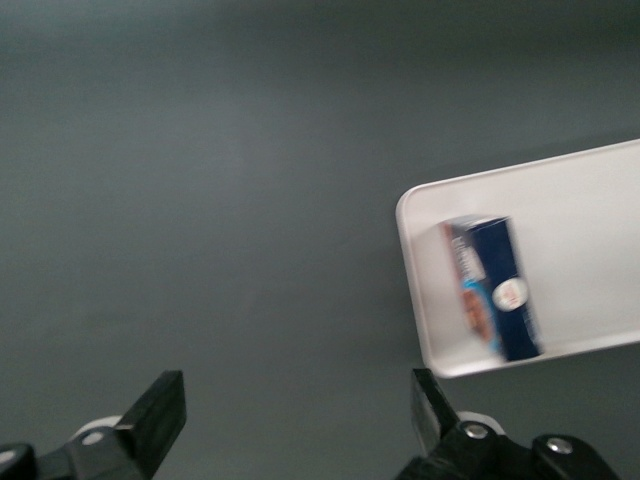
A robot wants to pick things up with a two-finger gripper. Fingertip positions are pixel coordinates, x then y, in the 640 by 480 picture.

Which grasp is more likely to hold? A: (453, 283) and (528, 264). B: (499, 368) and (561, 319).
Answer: A

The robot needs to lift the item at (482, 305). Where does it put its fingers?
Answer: [[451, 276], [538, 298]]

